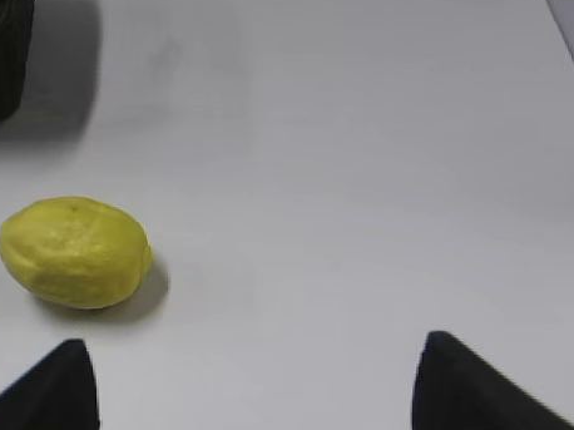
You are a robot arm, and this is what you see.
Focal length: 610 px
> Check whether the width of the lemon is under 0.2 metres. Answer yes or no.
Yes
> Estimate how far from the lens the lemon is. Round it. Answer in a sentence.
The lemon has a depth from the camera of 0.34 metres.
